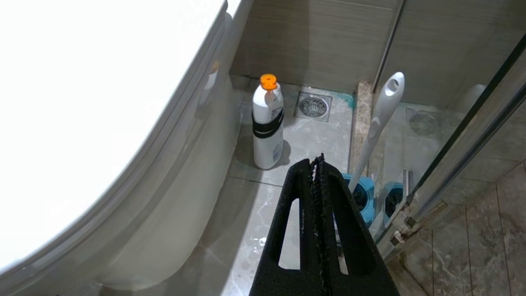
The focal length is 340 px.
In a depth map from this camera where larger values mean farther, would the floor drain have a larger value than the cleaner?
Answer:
yes
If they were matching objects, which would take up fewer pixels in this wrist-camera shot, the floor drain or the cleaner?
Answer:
the floor drain
